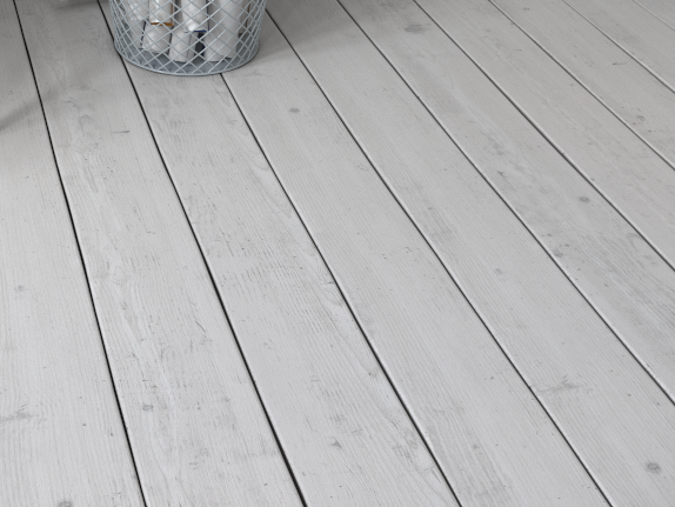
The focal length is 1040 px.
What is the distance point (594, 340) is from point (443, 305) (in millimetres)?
212

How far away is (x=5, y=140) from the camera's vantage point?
1.73m

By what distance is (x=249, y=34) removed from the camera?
199 centimetres

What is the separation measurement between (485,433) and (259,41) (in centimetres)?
109

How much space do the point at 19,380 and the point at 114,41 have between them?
0.94 meters

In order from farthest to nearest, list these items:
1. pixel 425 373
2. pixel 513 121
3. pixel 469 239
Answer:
pixel 513 121 > pixel 469 239 > pixel 425 373

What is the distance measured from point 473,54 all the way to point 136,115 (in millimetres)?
731

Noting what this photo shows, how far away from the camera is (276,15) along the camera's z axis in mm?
2215

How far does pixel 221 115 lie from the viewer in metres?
1.86

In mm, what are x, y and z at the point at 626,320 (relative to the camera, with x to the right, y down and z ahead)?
(411, 95, 1519)

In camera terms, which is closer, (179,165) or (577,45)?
(179,165)

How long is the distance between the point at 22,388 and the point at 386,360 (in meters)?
0.47

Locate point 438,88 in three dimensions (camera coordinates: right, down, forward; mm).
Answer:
(194, -319, 2021)

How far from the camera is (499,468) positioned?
4.17 feet

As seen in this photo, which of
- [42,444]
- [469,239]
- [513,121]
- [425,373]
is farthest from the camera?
[513,121]

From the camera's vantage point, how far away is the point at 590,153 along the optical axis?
188 cm

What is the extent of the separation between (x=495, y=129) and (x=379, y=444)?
2.68 feet

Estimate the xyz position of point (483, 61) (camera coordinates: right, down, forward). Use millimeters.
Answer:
(298, -391, 2132)

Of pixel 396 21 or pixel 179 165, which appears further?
pixel 396 21

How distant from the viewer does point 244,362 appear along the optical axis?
4.48 feet

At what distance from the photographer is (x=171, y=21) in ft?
6.28

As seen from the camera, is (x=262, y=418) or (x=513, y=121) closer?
(x=262, y=418)

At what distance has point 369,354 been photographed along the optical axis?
1.41 metres
